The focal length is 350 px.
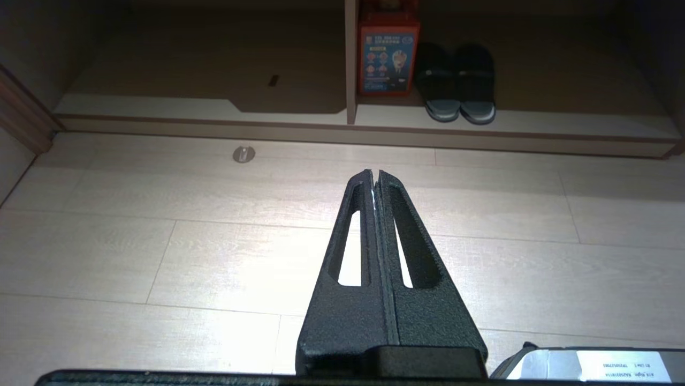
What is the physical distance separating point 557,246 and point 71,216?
3.765ft

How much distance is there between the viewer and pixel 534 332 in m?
0.673

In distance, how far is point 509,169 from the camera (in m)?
0.876

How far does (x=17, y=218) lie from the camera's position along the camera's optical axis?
0.840 metres

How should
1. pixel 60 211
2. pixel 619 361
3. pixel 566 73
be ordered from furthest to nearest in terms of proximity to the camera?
pixel 566 73 > pixel 60 211 > pixel 619 361

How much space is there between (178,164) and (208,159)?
7.9cm

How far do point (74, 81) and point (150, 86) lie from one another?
229 mm

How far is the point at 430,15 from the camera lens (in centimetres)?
109.7

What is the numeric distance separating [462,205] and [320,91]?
18.54 inches

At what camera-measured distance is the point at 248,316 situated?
70.2 cm

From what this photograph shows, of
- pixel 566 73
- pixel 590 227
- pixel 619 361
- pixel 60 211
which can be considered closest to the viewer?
pixel 619 361

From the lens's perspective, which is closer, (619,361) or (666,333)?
(619,361)

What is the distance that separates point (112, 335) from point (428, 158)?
815 mm

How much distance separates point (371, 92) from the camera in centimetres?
90.4

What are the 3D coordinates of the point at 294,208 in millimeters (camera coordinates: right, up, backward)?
(-115, -25, -833)

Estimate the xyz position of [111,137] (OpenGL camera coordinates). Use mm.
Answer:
(-647, 170, -960)

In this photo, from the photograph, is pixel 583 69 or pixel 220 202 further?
pixel 583 69

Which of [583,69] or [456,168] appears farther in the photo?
[583,69]

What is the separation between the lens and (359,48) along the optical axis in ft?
2.649

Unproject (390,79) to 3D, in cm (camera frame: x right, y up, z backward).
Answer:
(12.4, 30.0, -87.1)

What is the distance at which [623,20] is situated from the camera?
1.030 m

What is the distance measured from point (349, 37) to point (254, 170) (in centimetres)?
40.8

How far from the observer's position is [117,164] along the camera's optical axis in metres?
0.912
